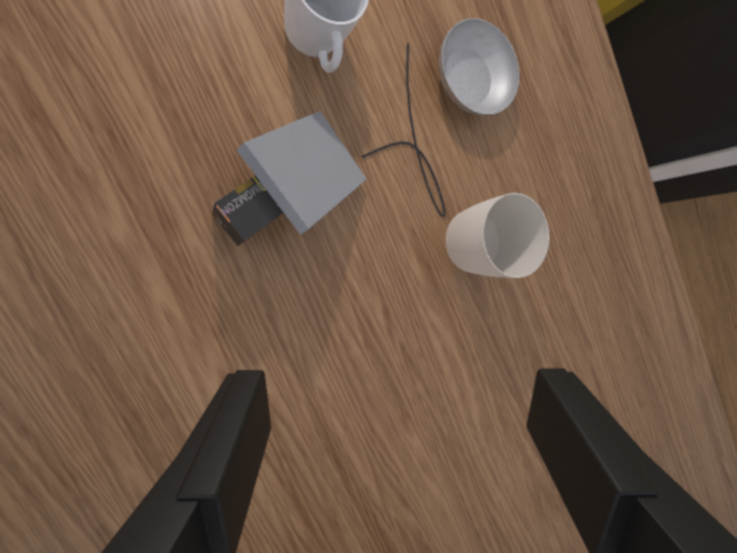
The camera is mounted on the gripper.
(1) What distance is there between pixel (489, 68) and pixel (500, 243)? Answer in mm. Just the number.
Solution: 257
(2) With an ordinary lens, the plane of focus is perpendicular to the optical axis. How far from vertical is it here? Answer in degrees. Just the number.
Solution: 68
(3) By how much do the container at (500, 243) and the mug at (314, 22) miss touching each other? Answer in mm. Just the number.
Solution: 239
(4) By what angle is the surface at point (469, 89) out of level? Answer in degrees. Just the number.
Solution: 0
